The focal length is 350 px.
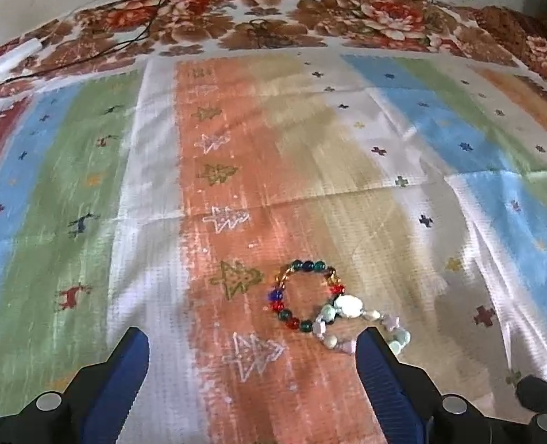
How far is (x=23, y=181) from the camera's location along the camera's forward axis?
14.33 inches

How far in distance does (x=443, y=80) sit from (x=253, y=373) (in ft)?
2.14

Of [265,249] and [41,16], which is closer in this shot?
[265,249]

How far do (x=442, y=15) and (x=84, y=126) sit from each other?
37.43 inches

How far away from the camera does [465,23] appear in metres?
0.81

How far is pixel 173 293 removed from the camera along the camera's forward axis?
0.27 m

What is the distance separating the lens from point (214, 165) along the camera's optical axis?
0.39 metres

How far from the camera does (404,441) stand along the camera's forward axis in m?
0.07

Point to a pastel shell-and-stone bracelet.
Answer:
[348, 307]

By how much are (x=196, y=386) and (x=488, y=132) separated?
534 mm

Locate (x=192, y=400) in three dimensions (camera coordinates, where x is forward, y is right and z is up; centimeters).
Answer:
(20.6, -5.2, -11.7)

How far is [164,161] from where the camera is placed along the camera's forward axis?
1.279 feet

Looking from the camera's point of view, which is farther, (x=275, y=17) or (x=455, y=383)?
(x=275, y=17)

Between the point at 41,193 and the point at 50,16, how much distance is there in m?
0.78

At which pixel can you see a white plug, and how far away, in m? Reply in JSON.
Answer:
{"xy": [15, 55], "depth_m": 0.662}

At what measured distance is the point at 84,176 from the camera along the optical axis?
14.51 inches

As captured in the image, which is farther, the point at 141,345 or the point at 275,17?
the point at 275,17

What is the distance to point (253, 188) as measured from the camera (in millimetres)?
359

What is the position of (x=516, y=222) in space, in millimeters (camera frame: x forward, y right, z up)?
(334, 277, 5)
